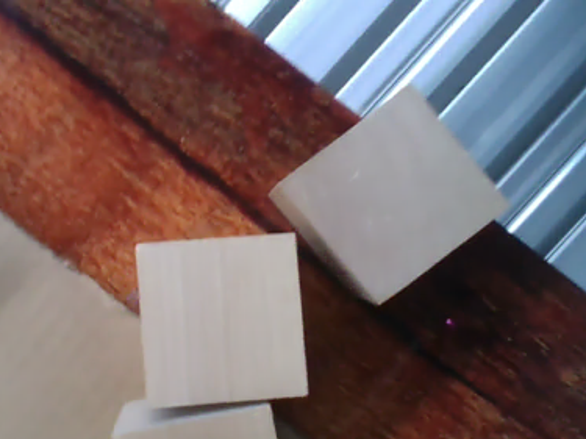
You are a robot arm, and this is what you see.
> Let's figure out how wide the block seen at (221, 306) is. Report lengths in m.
It's about 0.058 m across.
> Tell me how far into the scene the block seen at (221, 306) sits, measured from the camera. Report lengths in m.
Looks like 0.256 m.
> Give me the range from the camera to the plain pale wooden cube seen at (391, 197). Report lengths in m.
About 0.255 m from the camera.
